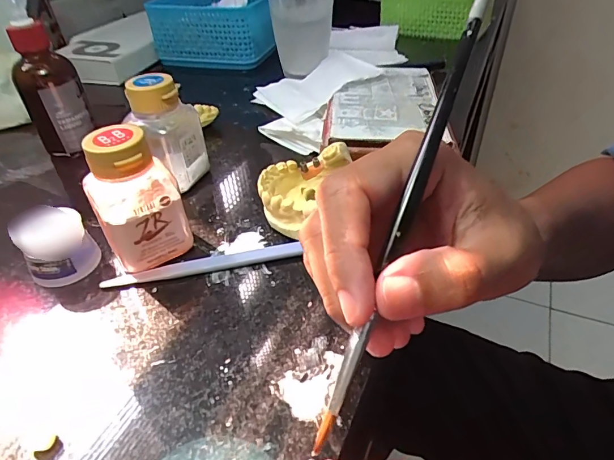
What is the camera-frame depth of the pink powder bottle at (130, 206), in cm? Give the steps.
Opposite edges: (102, 127), (165, 262)
True size across the view ~ 7.9 cm
Size in the image = sqrt((165 - 102)**2 + (262 - 127)**2) = 149 px
Focal length ~ 420 px
Depth = focal length * true size / size in the image = 420 * 7.9 / 149 = 22.3 cm
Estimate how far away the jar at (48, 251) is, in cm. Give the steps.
Opposite edges: (34, 207), (75, 282)
True size across the view ~ 4.7 cm
Size in the image = sqrt((75 - 34)**2 + (282 - 207)**2) = 85 px
Depth = focal length * true size / size in the image = 420 * 4.7 / 85 = 23.2 cm
